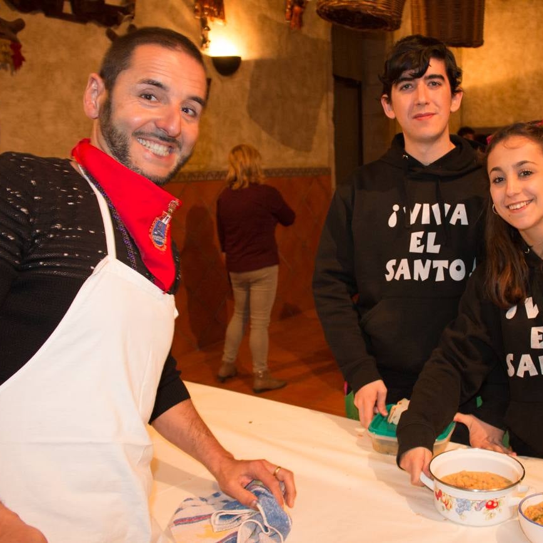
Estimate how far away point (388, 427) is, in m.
1.47
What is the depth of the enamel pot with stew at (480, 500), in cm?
113.5
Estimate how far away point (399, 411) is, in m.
1.51
